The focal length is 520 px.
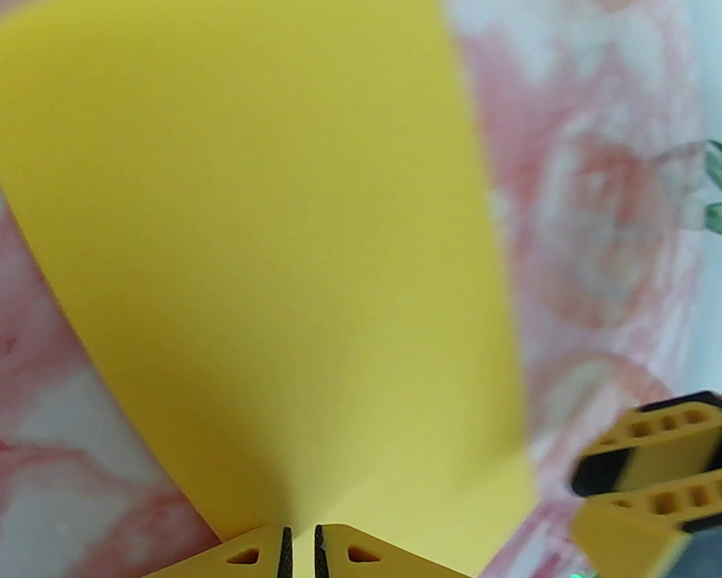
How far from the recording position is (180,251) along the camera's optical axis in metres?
0.07

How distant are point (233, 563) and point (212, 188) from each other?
0.06 meters

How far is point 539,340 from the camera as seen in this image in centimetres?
16.1

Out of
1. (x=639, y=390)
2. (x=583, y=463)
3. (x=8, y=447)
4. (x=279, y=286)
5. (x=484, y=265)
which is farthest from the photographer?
(x=639, y=390)

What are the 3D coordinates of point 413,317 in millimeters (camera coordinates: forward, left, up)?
(112, -11, -6)

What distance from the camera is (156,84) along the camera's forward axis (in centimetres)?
6.4

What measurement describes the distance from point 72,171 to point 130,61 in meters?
0.02

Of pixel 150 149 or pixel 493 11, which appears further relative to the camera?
pixel 493 11

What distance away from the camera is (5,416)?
5.6cm

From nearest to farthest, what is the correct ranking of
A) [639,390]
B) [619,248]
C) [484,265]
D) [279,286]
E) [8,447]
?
1. [8,447]
2. [279,286]
3. [484,265]
4. [619,248]
5. [639,390]

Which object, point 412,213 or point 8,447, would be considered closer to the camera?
point 8,447

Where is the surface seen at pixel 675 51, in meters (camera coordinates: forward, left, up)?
(0.302, -0.244, 0.175)

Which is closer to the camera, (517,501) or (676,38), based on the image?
(517,501)

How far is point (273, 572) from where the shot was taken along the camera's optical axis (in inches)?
2.78

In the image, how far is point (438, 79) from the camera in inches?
4.18

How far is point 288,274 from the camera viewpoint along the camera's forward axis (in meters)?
0.09

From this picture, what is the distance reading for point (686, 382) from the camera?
0.53 meters

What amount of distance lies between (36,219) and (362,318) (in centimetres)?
6.2

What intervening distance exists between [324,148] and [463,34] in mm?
53

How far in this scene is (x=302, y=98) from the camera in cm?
8.2

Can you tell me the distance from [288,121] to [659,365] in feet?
1.20

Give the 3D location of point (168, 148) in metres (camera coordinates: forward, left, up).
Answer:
(0.068, 0.027, 0.020)
